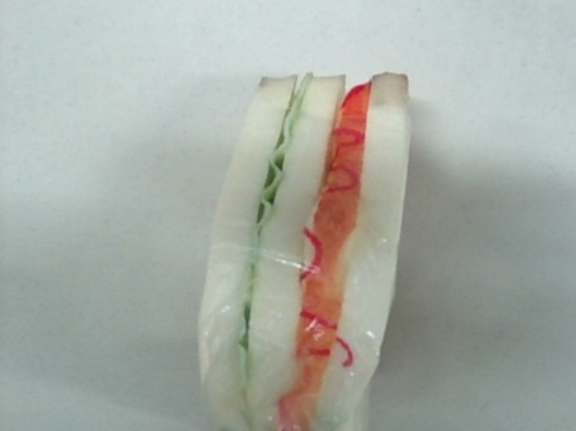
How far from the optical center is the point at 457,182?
21.9 centimetres

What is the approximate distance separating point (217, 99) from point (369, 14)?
0.204 ft

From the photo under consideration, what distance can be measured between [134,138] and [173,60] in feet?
0.108

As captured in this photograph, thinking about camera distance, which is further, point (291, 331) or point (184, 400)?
point (184, 400)

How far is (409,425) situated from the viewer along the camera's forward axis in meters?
0.248

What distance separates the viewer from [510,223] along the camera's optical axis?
22.1 cm

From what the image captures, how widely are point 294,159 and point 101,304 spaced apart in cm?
12.3

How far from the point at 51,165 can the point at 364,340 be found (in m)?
0.151

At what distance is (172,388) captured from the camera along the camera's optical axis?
0.831ft

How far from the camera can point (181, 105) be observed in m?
0.221

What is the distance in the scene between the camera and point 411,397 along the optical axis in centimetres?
24.5

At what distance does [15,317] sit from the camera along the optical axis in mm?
250

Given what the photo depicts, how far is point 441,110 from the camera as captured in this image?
8.38 inches

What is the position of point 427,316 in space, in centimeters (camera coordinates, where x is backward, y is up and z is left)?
(-23.4, -4.1, -5.7)

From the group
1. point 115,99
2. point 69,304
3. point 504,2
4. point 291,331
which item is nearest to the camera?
point 291,331

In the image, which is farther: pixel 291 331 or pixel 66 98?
pixel 66 98

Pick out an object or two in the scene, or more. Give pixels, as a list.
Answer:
- clear-wrapped sandwich (312, 260)

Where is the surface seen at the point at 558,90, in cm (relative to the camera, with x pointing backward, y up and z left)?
(-20.7, 4.5, -9.8)
